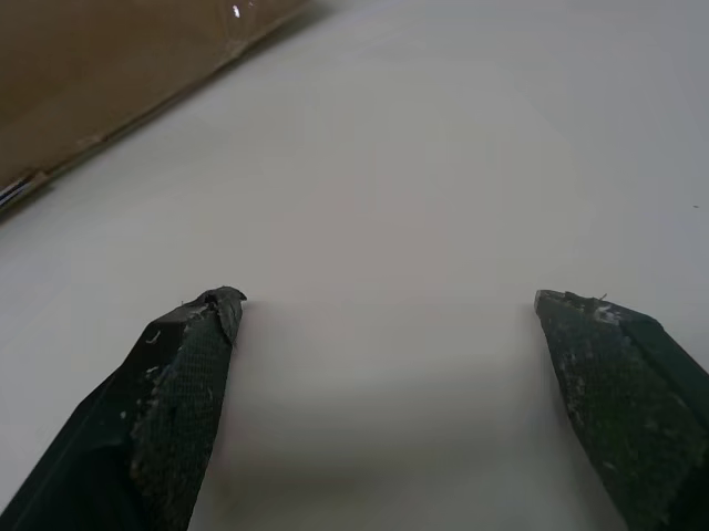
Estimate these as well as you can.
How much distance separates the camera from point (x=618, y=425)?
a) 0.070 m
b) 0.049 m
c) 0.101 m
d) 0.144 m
a
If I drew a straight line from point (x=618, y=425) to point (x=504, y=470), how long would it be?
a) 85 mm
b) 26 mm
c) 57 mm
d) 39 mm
b
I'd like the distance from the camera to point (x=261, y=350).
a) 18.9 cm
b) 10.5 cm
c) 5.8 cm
b
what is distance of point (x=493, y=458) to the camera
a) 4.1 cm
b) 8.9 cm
b
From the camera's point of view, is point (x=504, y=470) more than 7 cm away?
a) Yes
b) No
a
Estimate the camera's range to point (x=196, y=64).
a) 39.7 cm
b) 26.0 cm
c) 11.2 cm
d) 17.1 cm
d
